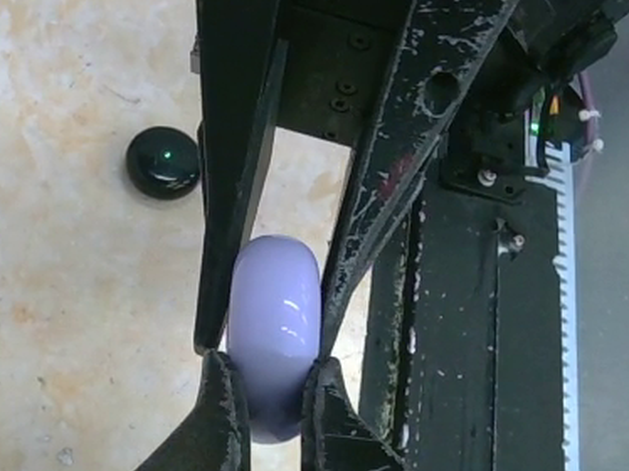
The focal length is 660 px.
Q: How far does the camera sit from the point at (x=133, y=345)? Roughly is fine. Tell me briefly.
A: Looks like 37 centimeters.
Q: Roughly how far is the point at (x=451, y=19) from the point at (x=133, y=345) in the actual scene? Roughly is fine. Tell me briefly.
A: Approximately 29 centimeters.
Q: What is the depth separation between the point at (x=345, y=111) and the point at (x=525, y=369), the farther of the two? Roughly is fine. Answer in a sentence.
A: It's 26 centimeters farther away.
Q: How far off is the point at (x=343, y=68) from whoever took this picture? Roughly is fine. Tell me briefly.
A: About 18 centimeters from the camera.
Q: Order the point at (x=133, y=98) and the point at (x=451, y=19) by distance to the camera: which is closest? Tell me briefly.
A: Going with the point at (x=451, y=19).
